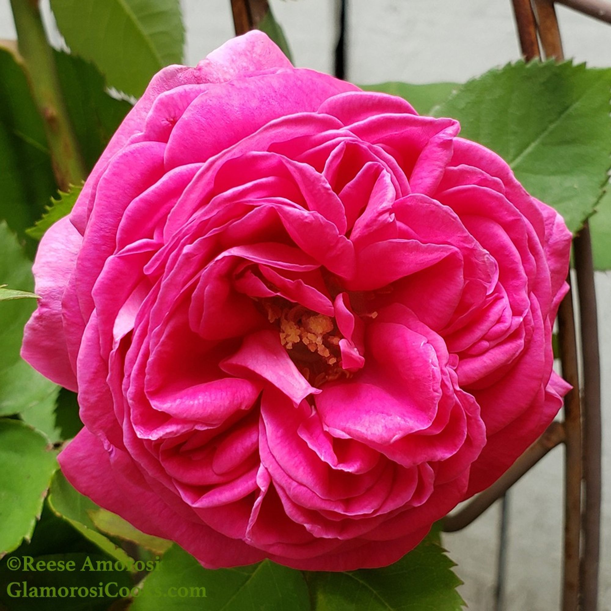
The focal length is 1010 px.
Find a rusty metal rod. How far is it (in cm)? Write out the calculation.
Position in the image: (506, 479)
Opposite edges: (446, 531), (563, 426)
Size in the image = sqrt((563 - 446)**2 + (531 - 426)**2) = 157 px
Physical size ~ 3.1 cm
Distance = focal length * physical size / size in the image = 1010 * 3.1 / 157 = 19.9 cm
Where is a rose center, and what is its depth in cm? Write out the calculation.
Position in the image: (307, 339)
Opposite edges: (273, 297), (338, 377)
Size in the image = sqrt((338 - 273)**2 + (377 - 297)**2) = 103 px
Physical size ~ 1.6 cm
Distance = focal length * physical size / size in the image = 1010 * 1.6 / 103 = 15.7 cm
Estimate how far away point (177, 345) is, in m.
0.15
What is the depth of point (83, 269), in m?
0.15
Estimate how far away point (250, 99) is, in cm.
14.5
